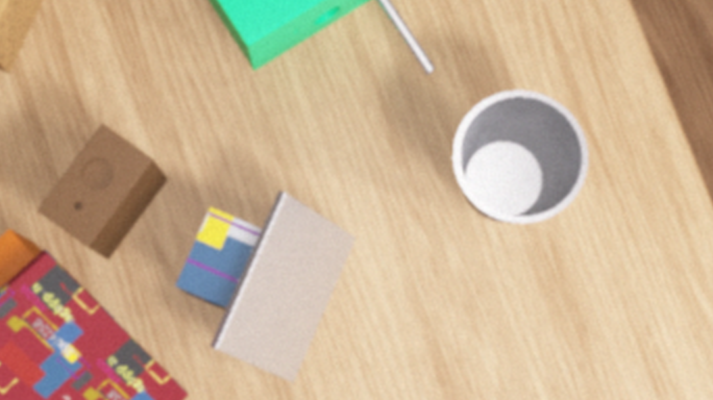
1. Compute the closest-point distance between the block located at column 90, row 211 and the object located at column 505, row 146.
around 0.17 meters
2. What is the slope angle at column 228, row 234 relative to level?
around 0 degrees
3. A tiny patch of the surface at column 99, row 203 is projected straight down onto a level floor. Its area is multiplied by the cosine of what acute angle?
around 0 degrees
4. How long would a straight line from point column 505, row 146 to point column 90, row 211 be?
around 0.25 meters
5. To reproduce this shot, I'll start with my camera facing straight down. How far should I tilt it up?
around 9 degrees
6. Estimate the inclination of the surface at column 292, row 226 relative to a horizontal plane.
around 55 degrees
